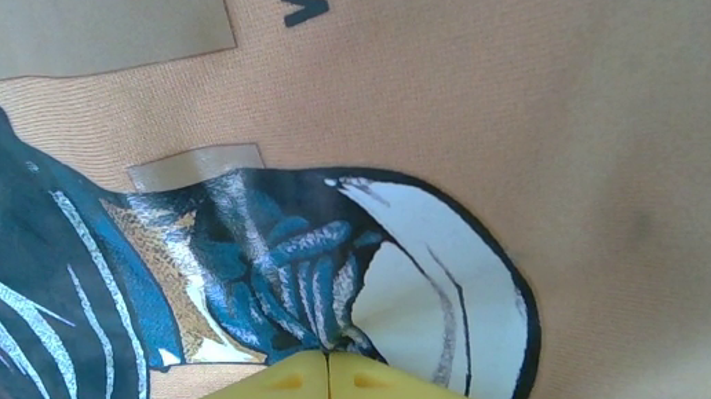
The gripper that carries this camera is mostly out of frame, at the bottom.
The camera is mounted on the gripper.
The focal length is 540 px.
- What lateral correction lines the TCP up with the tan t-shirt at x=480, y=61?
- Estimate: 16 mm to the right.
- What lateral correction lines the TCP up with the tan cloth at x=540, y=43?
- Estimate: 22 mm to the right.
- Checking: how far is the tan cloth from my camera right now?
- 57 mm from the camera.
